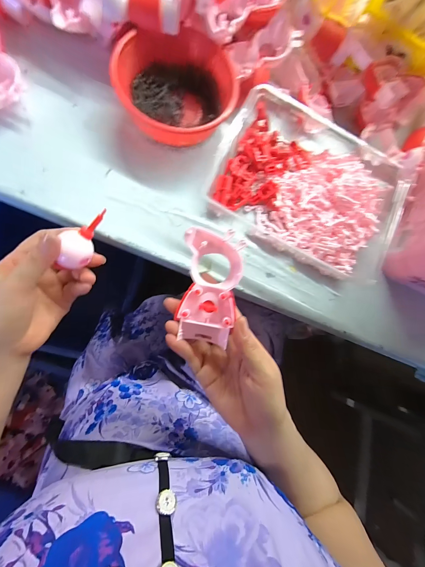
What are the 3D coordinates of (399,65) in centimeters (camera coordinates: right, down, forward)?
(24.6, -28.7, 32.1)

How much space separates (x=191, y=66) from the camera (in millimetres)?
305

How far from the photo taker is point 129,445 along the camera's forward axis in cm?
30.1

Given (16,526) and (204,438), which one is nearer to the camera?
(16,526)

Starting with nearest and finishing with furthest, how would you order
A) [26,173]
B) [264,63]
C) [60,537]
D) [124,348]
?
1. [60,537]
2. [26,173]
3. [264,63]
4. [124,348]

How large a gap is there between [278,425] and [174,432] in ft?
0.531

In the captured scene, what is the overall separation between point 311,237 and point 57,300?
0.297 m

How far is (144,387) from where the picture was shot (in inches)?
15.23

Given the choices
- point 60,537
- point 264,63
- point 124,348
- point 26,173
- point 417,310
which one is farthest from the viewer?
point 124,348

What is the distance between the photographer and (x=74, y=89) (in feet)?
0.984

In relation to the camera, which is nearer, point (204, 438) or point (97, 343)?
point (204, 438)

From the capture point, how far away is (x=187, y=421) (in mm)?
336

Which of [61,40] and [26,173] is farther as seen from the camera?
[61,40]

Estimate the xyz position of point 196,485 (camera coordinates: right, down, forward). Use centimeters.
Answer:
(-1.5, 18.5, 22.4)

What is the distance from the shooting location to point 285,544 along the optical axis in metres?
0.197

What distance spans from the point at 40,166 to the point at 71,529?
338 mm

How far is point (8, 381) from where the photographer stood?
9.40 inches

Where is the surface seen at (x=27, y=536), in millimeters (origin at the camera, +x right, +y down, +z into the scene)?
(-129, 176, 170)

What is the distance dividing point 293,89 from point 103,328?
506 mm

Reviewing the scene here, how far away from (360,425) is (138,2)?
1.175 m

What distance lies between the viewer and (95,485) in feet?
0.681

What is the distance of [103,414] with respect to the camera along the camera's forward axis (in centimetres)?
34.3

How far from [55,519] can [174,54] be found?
47.3 centimetres
